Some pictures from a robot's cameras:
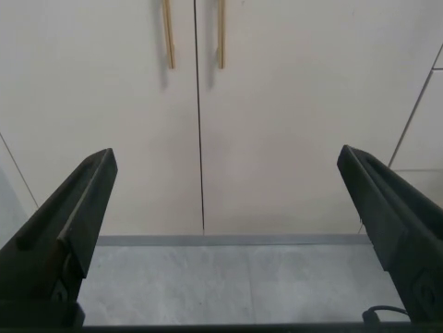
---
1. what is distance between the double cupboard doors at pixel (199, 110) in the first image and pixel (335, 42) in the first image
23.3 centimeters
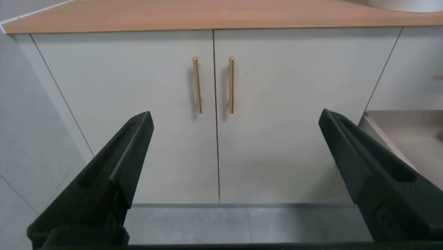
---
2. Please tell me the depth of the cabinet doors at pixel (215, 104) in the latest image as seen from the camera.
54.6 centimeters
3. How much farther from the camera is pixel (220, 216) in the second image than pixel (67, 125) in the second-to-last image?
38.6 centimeters
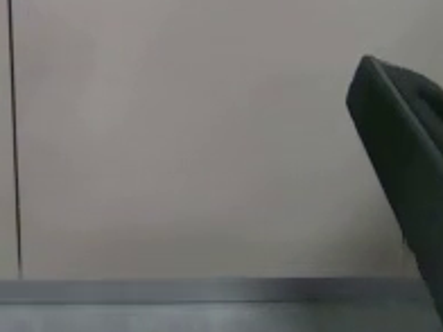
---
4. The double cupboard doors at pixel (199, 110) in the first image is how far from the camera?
52.0 centimeters
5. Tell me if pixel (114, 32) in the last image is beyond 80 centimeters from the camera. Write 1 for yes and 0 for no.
0
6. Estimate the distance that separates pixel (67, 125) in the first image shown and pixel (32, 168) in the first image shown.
13.8 centimeters
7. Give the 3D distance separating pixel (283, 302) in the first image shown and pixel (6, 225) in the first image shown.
63.9 centimeters
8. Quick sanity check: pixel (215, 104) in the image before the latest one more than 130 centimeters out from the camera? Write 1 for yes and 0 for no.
0
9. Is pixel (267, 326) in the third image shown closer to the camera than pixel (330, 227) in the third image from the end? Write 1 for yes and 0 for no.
0
